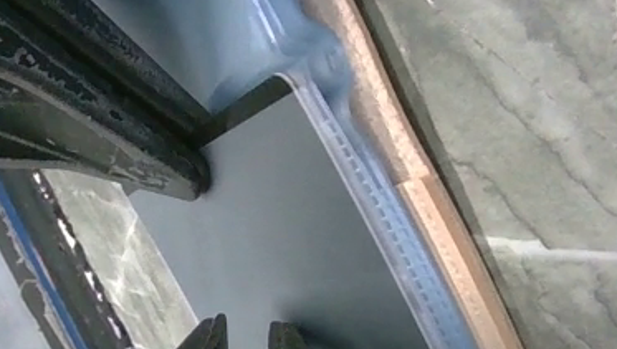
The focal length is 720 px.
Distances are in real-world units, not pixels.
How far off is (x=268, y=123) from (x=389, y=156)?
0.024m

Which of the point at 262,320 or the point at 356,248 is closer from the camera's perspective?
the point at 356,248

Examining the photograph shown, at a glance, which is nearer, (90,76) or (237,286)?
(90,76)

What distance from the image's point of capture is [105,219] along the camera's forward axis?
0.234 m

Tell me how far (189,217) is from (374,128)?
6.9cm

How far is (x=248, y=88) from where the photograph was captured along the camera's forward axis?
0.128 metres

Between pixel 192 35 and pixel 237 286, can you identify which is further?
pixel 237 286

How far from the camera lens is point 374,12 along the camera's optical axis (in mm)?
107

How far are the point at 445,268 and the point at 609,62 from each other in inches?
1.60

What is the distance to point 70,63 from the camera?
124mm

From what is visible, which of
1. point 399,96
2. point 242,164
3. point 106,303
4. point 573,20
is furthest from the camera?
point 106,303

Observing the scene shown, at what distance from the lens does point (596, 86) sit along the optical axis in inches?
3.34

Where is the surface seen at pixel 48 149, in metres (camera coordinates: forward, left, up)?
(0.146, 0.054, 0.005)

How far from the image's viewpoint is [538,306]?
0.103 m

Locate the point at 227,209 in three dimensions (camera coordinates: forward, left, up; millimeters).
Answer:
(150, 17, -7)

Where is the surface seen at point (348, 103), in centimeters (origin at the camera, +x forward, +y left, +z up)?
(11.4, -0.6, 1.1)

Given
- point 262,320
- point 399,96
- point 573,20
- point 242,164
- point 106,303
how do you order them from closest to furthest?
point 573,20
point 399,96
point 242,164
point 262,320
point 106,303

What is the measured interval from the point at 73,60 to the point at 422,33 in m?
0.061

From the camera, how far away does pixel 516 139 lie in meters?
0.096

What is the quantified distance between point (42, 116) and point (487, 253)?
0.086 m

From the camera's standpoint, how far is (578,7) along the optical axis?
8.3cm

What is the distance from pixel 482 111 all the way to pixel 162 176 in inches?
2.66

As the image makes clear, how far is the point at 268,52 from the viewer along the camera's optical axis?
120 mm
